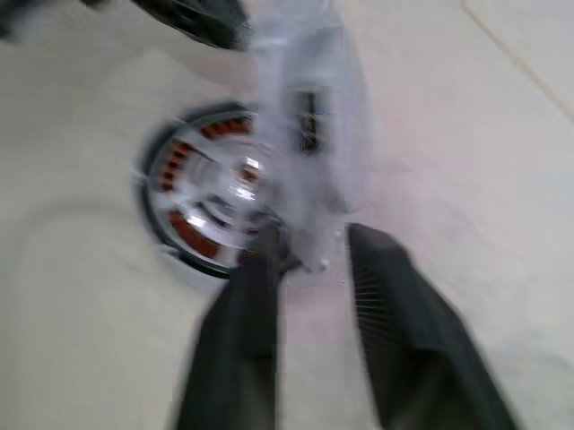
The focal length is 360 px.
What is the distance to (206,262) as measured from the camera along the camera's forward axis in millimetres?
140

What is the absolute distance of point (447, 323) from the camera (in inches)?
2.48

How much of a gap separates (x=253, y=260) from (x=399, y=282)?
31 mm

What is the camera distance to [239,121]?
0.569 feet

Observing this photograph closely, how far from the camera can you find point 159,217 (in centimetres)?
14.7

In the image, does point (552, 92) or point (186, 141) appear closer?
point (186, 141)

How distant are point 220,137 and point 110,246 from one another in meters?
0.07

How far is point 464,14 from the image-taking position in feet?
0.92

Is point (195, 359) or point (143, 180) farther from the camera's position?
point (143, 180)

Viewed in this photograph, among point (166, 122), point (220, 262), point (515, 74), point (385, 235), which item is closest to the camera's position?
point (385, 235)

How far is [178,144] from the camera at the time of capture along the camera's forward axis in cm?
16.3

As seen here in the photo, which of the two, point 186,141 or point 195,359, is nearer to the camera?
point 195,359

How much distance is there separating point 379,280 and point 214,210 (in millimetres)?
95

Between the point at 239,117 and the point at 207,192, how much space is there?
44mm

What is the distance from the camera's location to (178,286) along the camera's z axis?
5.90 inches

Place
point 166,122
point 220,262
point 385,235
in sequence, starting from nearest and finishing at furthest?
point 385,235, point 220,262, point 166,122

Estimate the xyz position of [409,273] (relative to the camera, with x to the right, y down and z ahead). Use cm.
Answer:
(2.5, 1.2, 7.1)

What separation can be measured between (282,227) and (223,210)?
0.139 ft

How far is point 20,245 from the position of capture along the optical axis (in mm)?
150

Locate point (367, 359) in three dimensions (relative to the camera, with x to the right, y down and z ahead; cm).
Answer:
(1.8, 3.2, 7.7)

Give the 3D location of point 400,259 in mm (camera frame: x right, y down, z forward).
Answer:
(25, 10, 75)

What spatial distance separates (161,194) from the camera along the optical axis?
0.496 feet

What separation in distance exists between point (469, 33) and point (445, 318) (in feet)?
0.94
